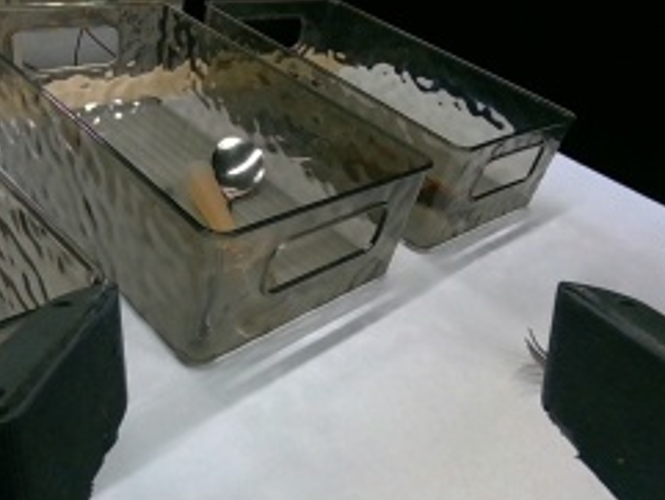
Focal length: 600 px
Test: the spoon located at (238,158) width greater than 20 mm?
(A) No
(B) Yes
B
